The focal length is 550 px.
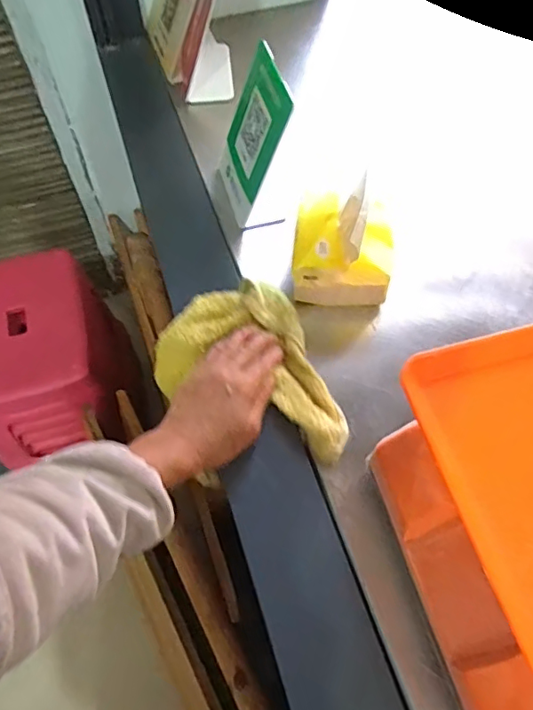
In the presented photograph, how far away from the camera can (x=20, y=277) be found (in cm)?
97.0

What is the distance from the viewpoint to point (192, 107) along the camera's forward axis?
729 millimetres

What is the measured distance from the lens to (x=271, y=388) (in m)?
0.506

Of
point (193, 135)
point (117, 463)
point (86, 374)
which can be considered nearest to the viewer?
point (117, 463)

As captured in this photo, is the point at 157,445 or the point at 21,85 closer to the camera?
the point at 157,445

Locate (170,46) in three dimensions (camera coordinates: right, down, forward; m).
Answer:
(-0.130, -0.417, 0.750)

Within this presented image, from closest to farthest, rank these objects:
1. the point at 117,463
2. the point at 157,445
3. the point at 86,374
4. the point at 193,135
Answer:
the point at 117,463
the point at 157,445
the point at 193,135
the point at 86,374

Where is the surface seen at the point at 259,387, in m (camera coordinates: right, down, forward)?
(-0.006, 0.029, 0.494)

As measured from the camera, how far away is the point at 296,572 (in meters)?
0.438

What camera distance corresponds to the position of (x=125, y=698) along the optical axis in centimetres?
103.1

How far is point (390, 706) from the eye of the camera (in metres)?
0.389

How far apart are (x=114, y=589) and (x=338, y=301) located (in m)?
0.830

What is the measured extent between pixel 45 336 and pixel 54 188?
469 mm

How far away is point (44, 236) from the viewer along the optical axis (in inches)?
52.91

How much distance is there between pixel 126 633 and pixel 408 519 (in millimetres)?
874

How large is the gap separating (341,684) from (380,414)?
8.62 inches

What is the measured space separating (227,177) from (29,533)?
466 millimetres

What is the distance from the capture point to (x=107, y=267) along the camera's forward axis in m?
1.406

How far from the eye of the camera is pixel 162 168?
0.671 m

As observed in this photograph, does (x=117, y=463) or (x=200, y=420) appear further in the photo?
(x=200, y=420)

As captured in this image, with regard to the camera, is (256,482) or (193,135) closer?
(256,482)

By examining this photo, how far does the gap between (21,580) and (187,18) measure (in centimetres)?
68.7

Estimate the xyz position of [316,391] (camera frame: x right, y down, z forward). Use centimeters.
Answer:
(4.6, 3.4, 50.4)
